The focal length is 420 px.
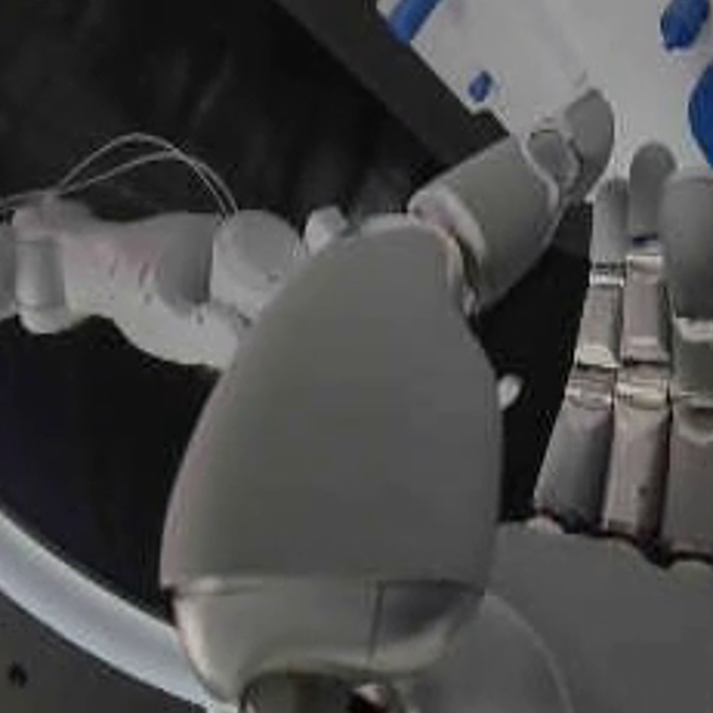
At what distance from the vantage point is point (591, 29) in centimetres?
13.8

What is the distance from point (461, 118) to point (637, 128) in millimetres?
270

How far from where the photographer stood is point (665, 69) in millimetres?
120

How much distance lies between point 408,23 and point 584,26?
8.2cm

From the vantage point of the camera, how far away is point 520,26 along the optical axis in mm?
164

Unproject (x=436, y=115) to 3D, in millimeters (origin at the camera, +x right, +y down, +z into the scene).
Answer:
(88, -236, 477)

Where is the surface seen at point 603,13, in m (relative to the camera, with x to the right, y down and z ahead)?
(0.092, -0.113, 0.125)

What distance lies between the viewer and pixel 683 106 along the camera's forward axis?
127mm

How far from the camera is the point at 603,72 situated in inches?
6.12

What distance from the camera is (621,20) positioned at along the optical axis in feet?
0.39

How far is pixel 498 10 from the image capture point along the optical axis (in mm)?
166

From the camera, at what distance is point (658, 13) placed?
0.333ft

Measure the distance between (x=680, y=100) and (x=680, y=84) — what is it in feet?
0.03

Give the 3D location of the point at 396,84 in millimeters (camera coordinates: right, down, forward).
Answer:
(37, -273, 491)

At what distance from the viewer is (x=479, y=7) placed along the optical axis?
0.17 meters

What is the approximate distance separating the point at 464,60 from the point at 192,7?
0.58 m
